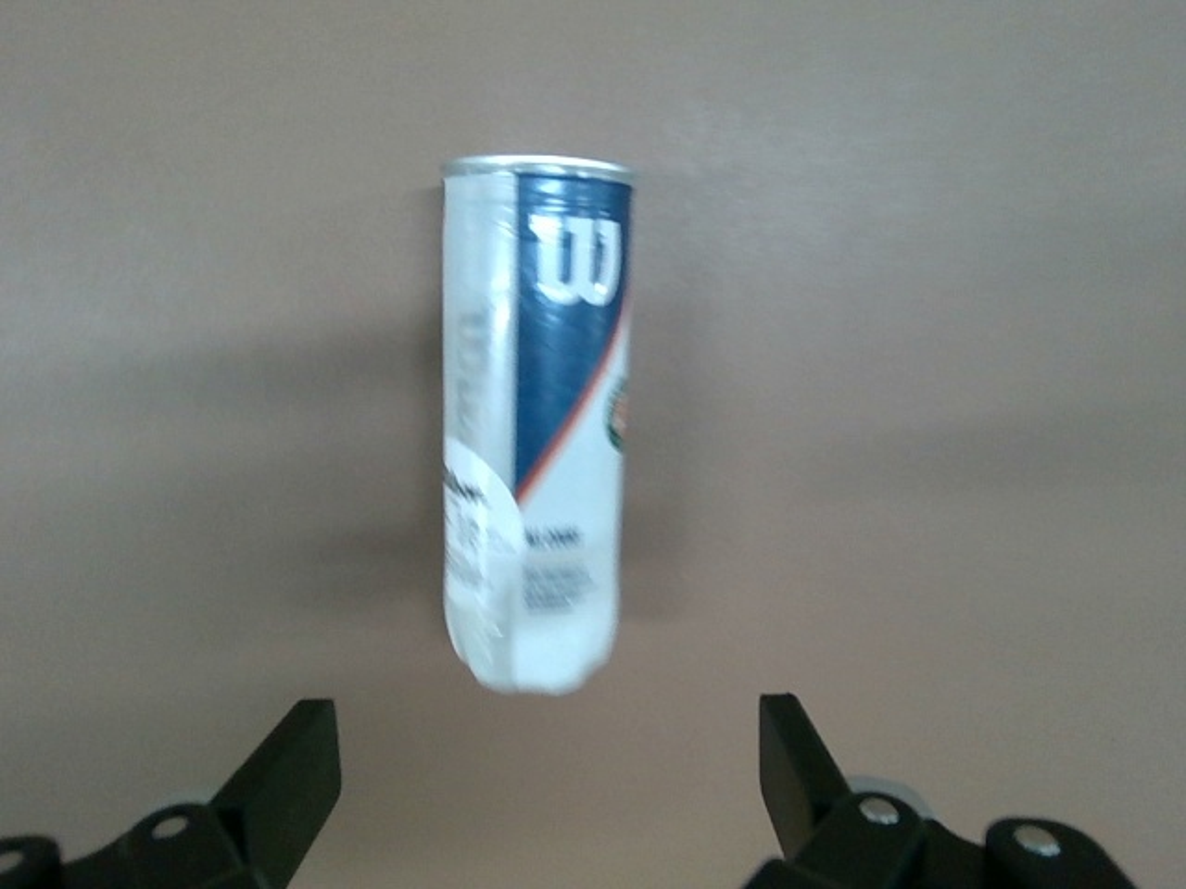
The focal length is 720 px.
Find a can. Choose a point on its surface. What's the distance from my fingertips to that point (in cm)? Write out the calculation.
Where the fingertips would meet: at (550, 708), depth ≈ 16.4 cm
Can: at (538, 465), depth ≈ 26.4 cm
Forward = object depth − fingertip depth = 26.4 − 16.4 = 10.0 cm
Right of the fingertips ≈ -1.1 cm
Down from the fingertips ≈ -5.3 cm
Straight-line distance = √(forward² + right² + down²) = √(10.0² + (-1.1)² + (-5.3)²) = 11.4 cm
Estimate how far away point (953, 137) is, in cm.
29.8
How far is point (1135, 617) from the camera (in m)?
0.354
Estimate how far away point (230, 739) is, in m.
0.369
